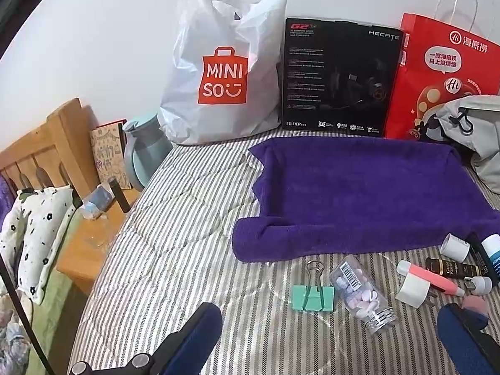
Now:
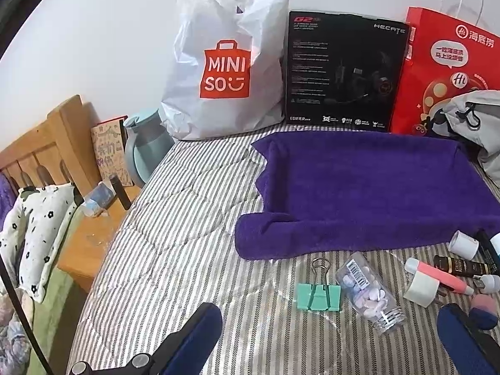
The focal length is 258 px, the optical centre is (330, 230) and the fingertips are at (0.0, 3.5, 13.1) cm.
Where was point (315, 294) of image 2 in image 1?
[310, 295]
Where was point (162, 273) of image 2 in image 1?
[162, 275]
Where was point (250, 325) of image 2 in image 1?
[247, 325]
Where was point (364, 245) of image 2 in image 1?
[358, 248]
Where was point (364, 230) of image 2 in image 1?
[358, 234]
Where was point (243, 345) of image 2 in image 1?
[240, 344]
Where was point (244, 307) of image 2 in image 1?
[242, 307]
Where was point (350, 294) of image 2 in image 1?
[344, 295]
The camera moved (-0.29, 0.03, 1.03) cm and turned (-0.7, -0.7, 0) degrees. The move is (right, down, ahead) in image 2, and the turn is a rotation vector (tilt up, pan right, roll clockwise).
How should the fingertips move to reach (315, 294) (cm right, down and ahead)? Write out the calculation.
Same point in image 1: (310, 295)
Lens distortion: small
With the camera's turn undone = (310, 295) rotated by (0.7, 0.7, 0) degrees = (313, 292)
Disparity in x = 313 − 315 = -2 px, too small to triangulate
Depth by eye ≈ 24.6 cm
Right of the camera = (x − centre x) × depth / focal length = (315 − 330) × 24.6 / 258 = -1.4 cm
Down from the camera = (y − centre y) × depth / focal length = (294 − 230) × 24.6 / 258 = 6.1 cm
Offset = (right, down, depth) − fingertips = (-1.4, 6.1, 24.6) − (0.0, 3.5, 13.1) = (-1.4, 2.6, 11.5) cm
Between the fingers? no
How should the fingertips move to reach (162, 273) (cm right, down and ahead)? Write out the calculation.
Same point in image 1: (162, 275)
Lens distortion: too large to triangulate
Depth by eye ≈ 25.2 cm
Right of the camera ≈ -19.6 cm
Down from the camera ≈ 5.0 cm
Offset = (right, down, depth) − fingertips = (-19.6, 5.0, 25.2) − (0.0, 3.5, 13.1) = (-19.6, 1.5, 12.1) cm
Between the fingers? no
